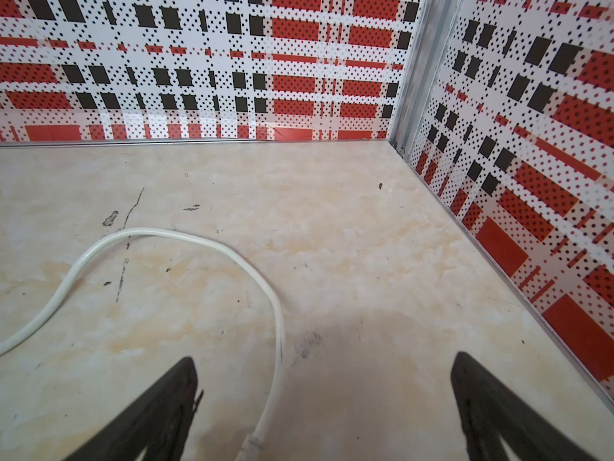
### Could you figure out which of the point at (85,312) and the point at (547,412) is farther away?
point at (85,312)

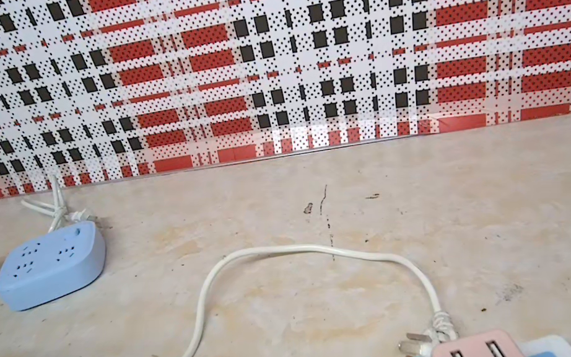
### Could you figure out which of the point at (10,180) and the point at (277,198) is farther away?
point at (10,180)

